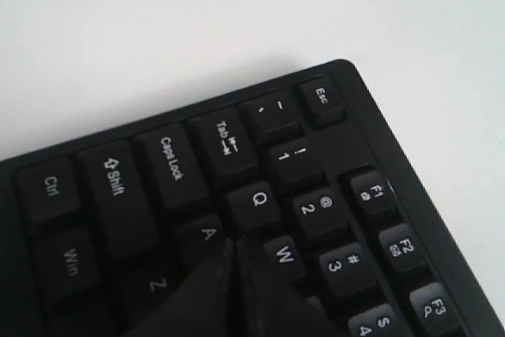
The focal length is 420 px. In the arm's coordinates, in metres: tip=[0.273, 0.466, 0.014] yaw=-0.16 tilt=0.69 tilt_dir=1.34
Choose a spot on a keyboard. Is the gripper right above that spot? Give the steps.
Keyboard: at (94, 223)
Where the gripper would land: (226, 295)
Offset right in the image ≈ -0.043 m
Offset up in the image ≈ 0.019 m
Image right, in the arm's axes = (cos(yaw), sin(yaw)) = (cos(-0.16), sin(-0.16)) = (0.987, -0.159)
Image up, in the arm's axes = (-sin(yaw), cos(yaw)) = (0.159, 0.987)
Move = offset right * image right + offset up * image up = -0.043 * (0.987, -0.159) + 0.019 * (0.159, 0.987) = (-0.039, 0.026) m
New position = tip + move = (0.273, 0.466) + (-0.039, 0.026) = (0.234, 0.492) m
Distance to move = sqrt((-0.039)^2 + 0.026^2) = 0.047 m
Lined up (within 0.02 m)? 0.047 >= 0.02, so no
